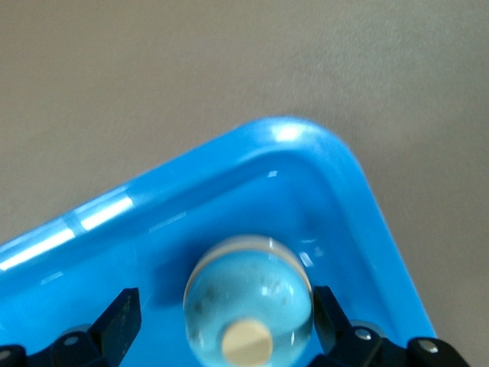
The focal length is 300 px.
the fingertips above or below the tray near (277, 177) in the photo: below
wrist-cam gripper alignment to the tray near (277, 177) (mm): 26 right, 65 up
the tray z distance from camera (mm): 144
